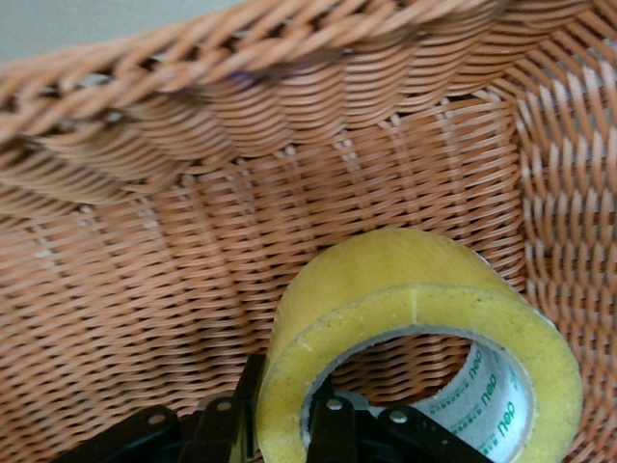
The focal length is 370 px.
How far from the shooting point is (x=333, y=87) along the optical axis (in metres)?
0.113

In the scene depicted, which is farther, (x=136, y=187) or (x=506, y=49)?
(x=136, y=187)

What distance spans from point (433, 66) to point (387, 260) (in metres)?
0.063

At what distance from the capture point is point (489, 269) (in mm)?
131

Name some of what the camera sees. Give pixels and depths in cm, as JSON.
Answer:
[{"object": "tape", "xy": [424, 309], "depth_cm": 11.1}]

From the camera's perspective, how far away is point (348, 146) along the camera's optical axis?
0.478 feet

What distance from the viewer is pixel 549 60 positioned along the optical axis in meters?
0.125

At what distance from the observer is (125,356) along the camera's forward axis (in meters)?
0.166

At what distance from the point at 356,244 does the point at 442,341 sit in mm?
74

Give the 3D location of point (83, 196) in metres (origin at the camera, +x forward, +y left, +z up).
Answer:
(0.133, 0.082, 0.014)

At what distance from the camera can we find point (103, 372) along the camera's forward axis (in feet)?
0.545

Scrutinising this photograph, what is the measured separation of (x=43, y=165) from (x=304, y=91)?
0.079 meters

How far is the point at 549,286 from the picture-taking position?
0.166 meters

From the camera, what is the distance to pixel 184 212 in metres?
0.148

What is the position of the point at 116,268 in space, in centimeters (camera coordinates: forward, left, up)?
(15.2, 8.0, -1.4)

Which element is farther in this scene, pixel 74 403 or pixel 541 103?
pixel 74 403

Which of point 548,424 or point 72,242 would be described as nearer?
point 548,424

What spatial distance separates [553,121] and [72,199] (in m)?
0.178
